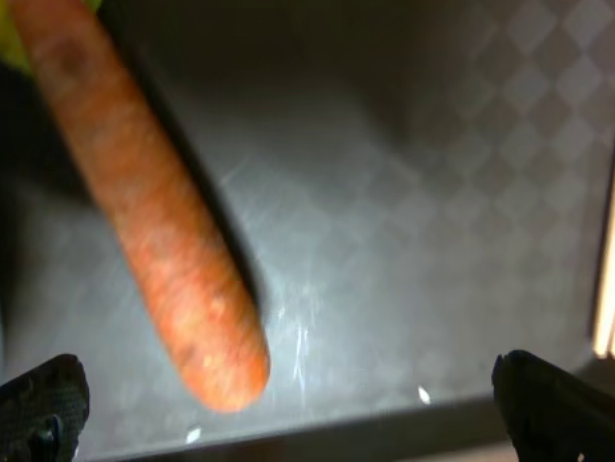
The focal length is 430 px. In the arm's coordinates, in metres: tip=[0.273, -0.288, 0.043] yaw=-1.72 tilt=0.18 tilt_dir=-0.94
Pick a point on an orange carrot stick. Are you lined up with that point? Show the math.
Orange carrot stick: at (203, 314)
Where the gripper would land: (265, 275)
Offset right in the picture ~ -0.019 m
Offset up in the picture ~ 0.002 m
Picture right, in the arm's axes = (cos(yaw), sin(yaw)) = (cos(-1.72), sin(-1.72)) = (-0.149, -0.989)
Picture up, in the arm's axes = (-sin(yaw), cos(yaw)) = (0.989, -0.149)
Move = offset right * picture right + offset up * picture up = -0.019 * (-0.149, -0.989) + 0.002 * (0.989, -0.149) = (0.005, 0.018) m
Target = tip + move = (0.273, -0.288) + (0.005, 0.018) = (0.278, -0.270) m
Distance to move = sqrt(0.005**2 + 0.018**2) = 0.019 m
Lined up (within 0.02 m)? 0.019 < 0.02, so yes
